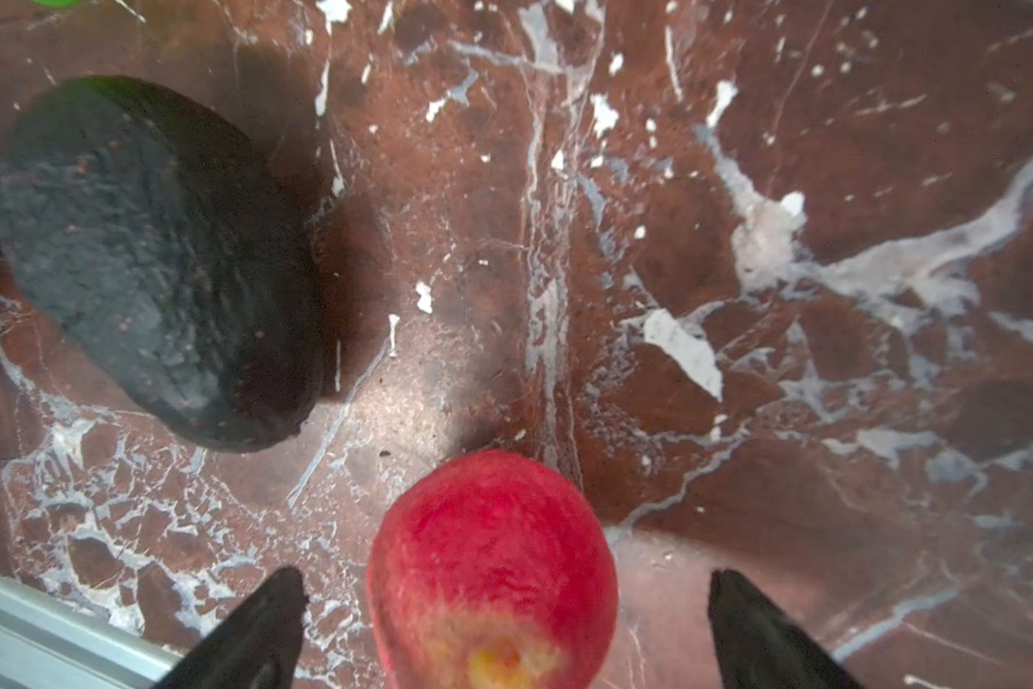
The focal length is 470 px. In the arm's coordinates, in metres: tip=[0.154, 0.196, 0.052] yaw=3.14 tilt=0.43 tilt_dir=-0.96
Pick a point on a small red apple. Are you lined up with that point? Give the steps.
Small red apple: at (492, 581)
Spot straight below the gripper: (494, 590)
Error right in the image ≈ 0.000 m
Error up in the image ≈ 0.005 m
Image right, in the arm's axes = (cos(yaw), sin(yaw)) = (cos(3.14), sin(3.14)) = (-1.000, 0.002)
Image up, in the arm's axes = (-sin(yaw), cos(yaw)) = (-0.002, -1.000)
Move = error right × image right + error up × image up = 0.000 × (-1.000, 0.002) + 0.005 × (-0.002, -1.000) = (0.000, -0.005) m
New position = tip + move = (0.154, 0.196) + (0.000, -0.005) = (0.154, 0.191) m
Distance to move = √(0.000² + (-0.005)²) = 0.005 m
Lined up (within 0.02 m)? 0.005 < 0.02, so yes
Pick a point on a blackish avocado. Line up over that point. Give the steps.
Blackish avocado: at (147, 228)
Spot straight below the gripper: (494, 590)
Error right in the image ≈ -0.071 m
Error up in the image ≈ 0.068 m
Image right, in the arm's axes = (cos(yaw), sin(yaw)) = (cos(3.14), sin(3.14)) = (-1.000, 0.002)
Image up, in the arm's axes = (-sin(yaw), cos(yaw)) = (-0.002, -1.000)
Move = error right × image right + error up × image up = -0.071 × (-1.000, 0.002) + 0.068 × (-0.002, -1.000) = (0.071, -0.068) m
New position = tip + move = (0.154, 0.196) + (0.071, -0.068) = (0.225, 0.128) m
Distance to move = √(0.071² + (-0.068)²) = 0.098 m
Lined up to begin with (within 0.02 m)? 0.098 ≥ 0.02, so no
